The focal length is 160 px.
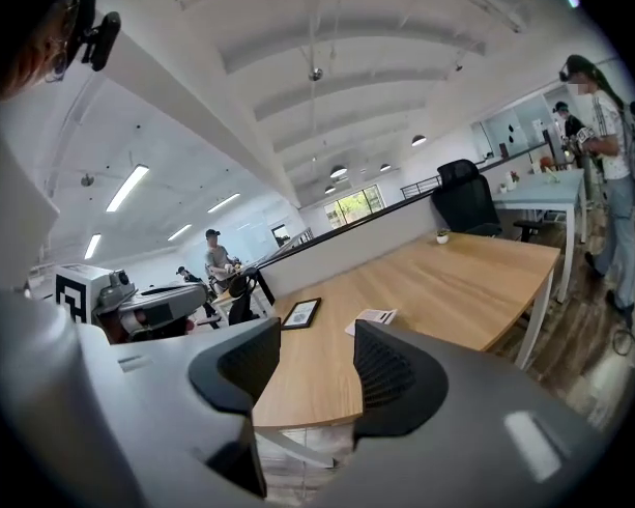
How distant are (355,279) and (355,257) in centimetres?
20.7

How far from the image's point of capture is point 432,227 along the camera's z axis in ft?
3.194

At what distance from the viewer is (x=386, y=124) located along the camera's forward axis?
4.343 m

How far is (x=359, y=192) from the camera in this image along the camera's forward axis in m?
6.087

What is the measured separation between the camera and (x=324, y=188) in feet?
20.426

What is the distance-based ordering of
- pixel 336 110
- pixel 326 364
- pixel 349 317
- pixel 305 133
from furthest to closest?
pixel 305 133
pixel 336 110
pixel 349 317
pixel 326 364

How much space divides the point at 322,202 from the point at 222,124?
18.352 ft

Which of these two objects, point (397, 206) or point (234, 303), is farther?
point (397, 206)

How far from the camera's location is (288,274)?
3.418 ft

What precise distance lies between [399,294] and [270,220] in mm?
5560

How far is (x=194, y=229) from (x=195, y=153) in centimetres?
348.3

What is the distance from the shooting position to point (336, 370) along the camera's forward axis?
0.368 metres

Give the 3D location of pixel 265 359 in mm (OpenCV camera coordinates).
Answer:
(-30, 61, 79)

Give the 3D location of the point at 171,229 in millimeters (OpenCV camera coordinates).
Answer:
(-5500, -875, 4609)

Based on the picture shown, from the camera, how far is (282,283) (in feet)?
3.459

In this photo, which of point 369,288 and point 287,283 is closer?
point 369,288

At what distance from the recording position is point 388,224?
3.199ft

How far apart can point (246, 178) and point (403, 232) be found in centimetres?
547.5

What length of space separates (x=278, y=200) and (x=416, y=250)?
17.643 ft

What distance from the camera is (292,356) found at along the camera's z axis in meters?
0.482

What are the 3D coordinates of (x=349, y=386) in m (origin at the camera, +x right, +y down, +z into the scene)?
(0.076, 0.313, 0.308)

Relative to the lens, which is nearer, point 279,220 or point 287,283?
point 287,283

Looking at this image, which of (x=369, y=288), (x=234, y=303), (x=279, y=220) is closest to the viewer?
(x=369, y=288)
